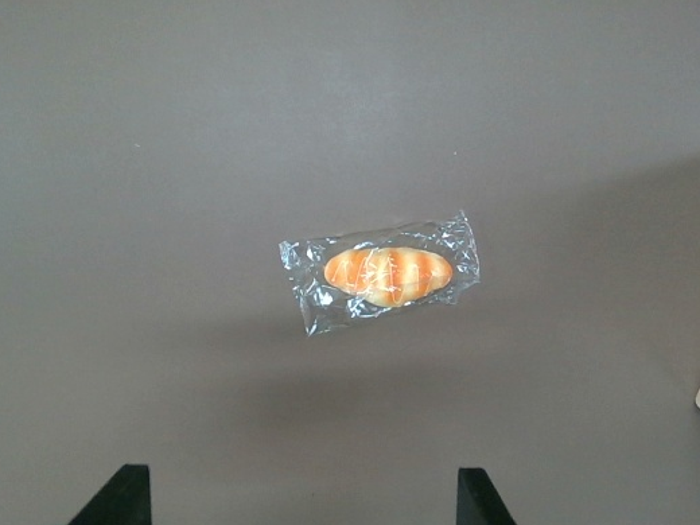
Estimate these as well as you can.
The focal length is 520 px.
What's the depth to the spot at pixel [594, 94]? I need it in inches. about 20.8 inches
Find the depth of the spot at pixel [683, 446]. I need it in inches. about 22.8 inches
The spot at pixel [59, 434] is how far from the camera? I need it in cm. about 54.4 centimeters
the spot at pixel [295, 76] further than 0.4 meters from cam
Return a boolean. true
